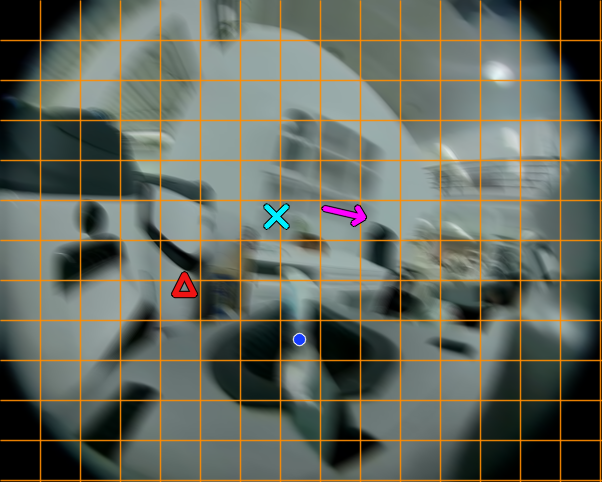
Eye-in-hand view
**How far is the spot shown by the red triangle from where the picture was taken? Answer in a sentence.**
The z-distance from the camera to the spot shown by the red triangle is 0.59 metres.

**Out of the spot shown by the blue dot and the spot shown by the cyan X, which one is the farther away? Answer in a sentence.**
Of the pair the spot shown by the blue dot and the spot shown by the cyan X, the one farther out is the spot shown by the cyan X.

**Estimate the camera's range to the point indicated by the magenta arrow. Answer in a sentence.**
The depth of the point indicated by the magenta arrow is 1.33 metres.

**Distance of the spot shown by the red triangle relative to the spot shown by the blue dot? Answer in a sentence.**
As the crow flies, the spot shown by the blue dot to the spot shown by the red triangle is 0.79 metres.

